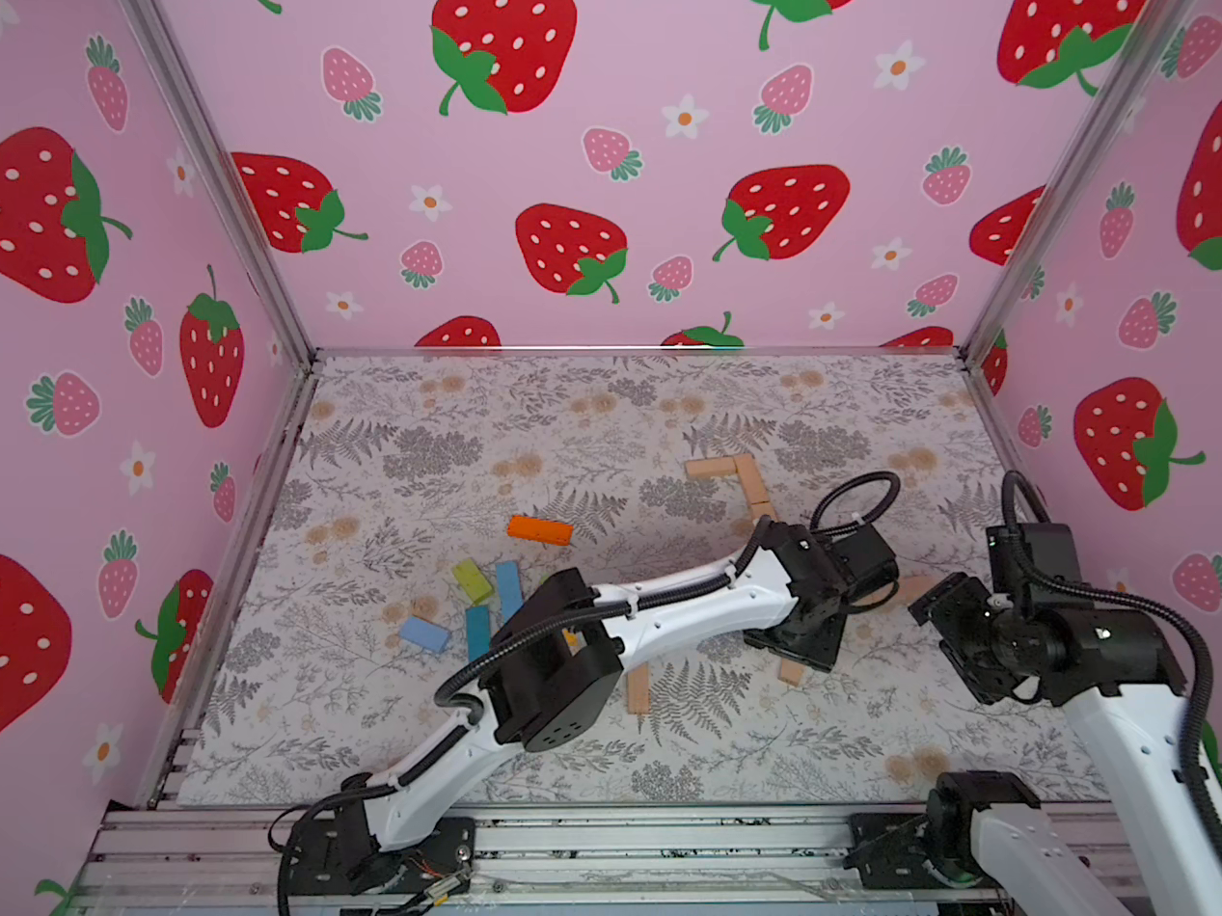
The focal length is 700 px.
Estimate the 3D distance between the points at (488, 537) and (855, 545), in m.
0.523
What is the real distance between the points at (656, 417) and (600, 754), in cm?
51.7
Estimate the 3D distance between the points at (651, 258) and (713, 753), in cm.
72.2
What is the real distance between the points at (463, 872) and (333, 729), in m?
0.233
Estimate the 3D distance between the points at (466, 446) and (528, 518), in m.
0.161
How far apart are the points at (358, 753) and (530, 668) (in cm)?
40.1
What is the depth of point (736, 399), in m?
1.173
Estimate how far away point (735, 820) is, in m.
0.784
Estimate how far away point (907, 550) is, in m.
0.992
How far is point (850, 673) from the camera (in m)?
0.880
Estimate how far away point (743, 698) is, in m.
0.859
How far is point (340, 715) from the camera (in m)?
0.847
